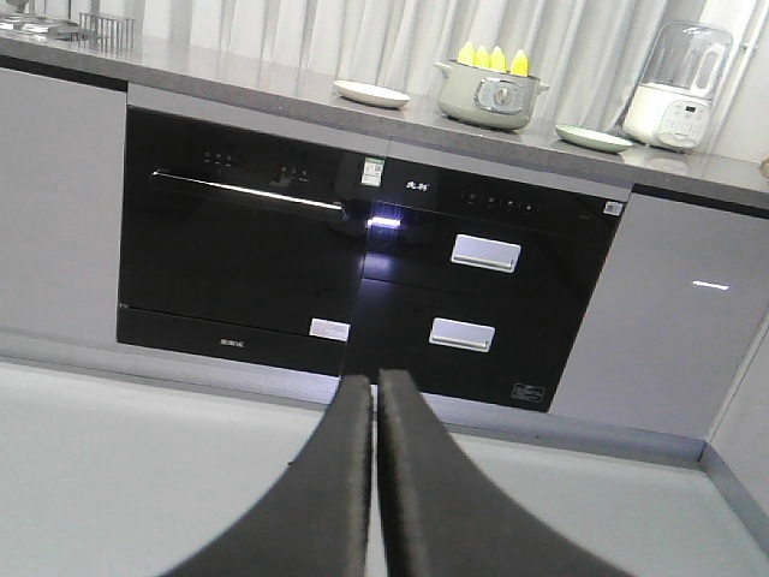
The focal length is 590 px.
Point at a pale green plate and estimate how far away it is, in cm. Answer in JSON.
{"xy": [595, 140], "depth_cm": 146.9}
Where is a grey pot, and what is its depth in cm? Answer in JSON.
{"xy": [487, 99], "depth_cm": 141.1}
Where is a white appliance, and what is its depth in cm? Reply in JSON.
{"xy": [677, 85], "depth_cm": 180.7}
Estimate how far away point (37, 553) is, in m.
1.16
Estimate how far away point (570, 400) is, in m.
1.65
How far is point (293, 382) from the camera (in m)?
1.62
